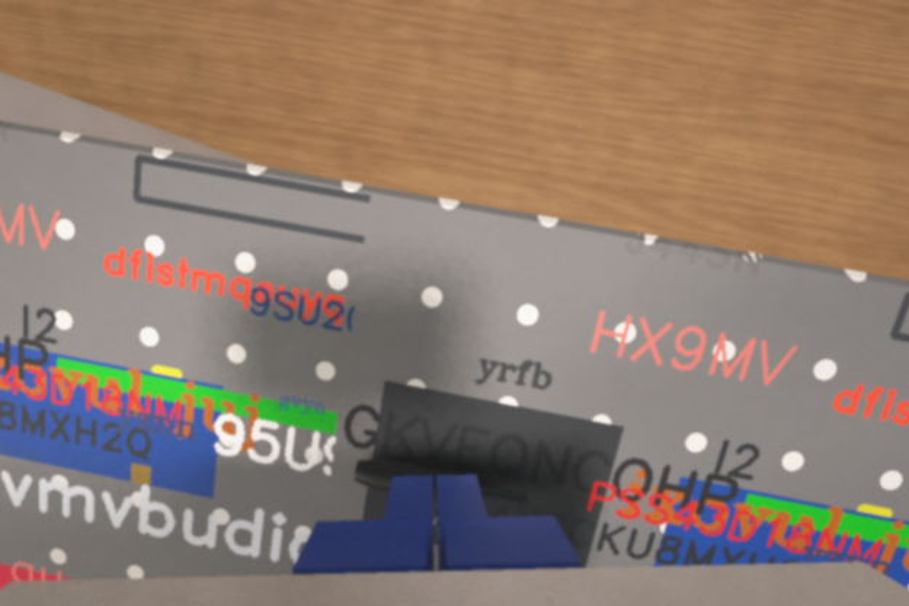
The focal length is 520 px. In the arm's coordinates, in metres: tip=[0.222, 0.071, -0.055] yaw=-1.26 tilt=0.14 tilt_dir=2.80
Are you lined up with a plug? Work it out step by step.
Plug: pixel (387, 468)
Spot straight below the gripper: (443, 456)
Offset right in the picture ≈ -0.017 m
Offset up in the picture ≈ -0.001 m
Picture right, in the arm's axes = (cos(yaw), sin(yaw)) = (cos(-1.26), sin(-1.26)) = (0.306, -0.952)
Picture up, in the arm's axes = (-sin(yaw), cos(yaw)) = (0.952, 0.306)
Move = offset right × picture right + offset up × picture up = -0.017 × (0.306, -0.952) + (-0.001) × (0.952, 0.306) = (-0.006, 0.016) m
New position = tip + move = (0.222, 0.071) + (-0.006, 0.016) = (0.216, 0.087) m
Length of the move = √((-0.006)² + 0.016²) = 0.017 m
Lined up (within 0.02 m)? 0.017 < 0.02, so yes
